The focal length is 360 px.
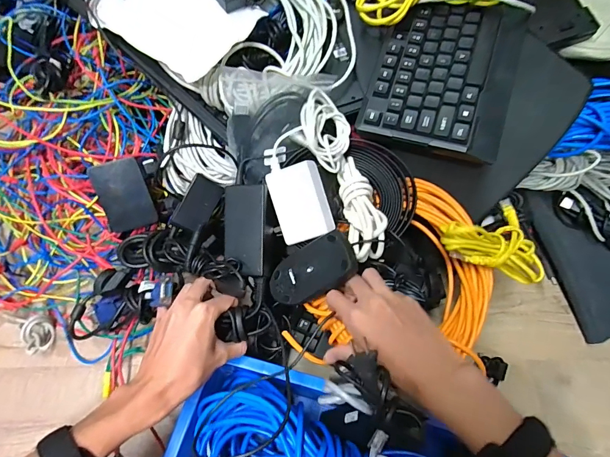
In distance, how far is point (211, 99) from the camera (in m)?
0.426

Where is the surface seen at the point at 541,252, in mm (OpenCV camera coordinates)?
(371, 38, 559)

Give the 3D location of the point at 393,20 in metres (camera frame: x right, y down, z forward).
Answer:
(0.105, -0.247, 0.423)

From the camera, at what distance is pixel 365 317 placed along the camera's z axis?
1.120 ft

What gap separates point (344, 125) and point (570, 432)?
1.624ft

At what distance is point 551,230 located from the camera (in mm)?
567

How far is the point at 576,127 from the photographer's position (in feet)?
1.459

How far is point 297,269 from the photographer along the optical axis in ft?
1.329

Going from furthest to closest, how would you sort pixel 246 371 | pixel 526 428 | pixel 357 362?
pixel 246 371
pixel 357 362
pixel 526 428

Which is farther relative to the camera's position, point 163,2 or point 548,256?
point 548,256

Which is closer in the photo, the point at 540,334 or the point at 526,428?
the point at 526,428

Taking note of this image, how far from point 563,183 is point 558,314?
19.9 centimetres

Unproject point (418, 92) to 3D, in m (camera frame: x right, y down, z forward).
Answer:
(0.130, -0.157, 0.410)

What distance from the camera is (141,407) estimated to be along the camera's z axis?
30.8 centimetres

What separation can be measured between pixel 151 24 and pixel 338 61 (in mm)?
233

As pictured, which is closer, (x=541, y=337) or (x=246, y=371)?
(x=246, y=371)

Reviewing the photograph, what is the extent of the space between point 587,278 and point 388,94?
1.361 ft

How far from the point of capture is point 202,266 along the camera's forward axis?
1.302 ft

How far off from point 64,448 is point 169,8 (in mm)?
453

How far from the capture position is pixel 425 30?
16.97 inches

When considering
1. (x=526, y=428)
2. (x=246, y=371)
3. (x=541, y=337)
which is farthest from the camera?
(x=541, y=337)

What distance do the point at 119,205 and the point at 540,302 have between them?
2.045 ft

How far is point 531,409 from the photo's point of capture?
478 millimetres
